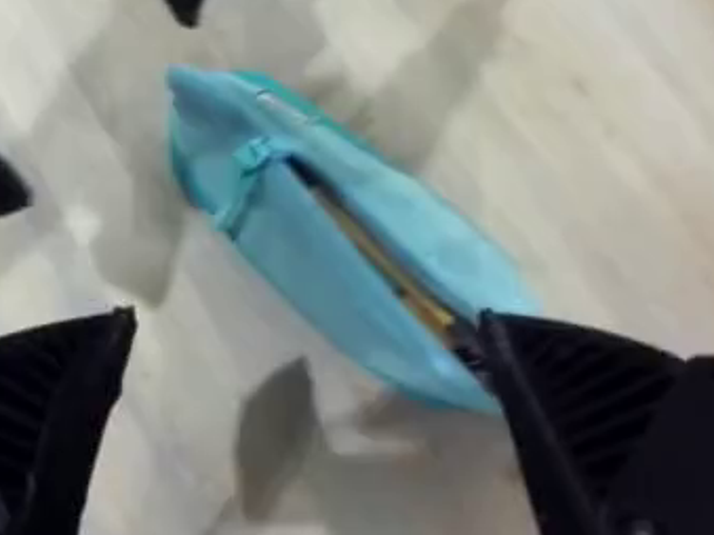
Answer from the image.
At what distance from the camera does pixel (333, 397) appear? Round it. 41 cm
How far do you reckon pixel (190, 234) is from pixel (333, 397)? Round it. 12 cm
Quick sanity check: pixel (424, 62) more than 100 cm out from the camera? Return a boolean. False
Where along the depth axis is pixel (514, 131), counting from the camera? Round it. 43 cm
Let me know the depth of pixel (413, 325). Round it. 33 cm
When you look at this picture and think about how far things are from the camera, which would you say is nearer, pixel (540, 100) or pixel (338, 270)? Pixel (338, 270)
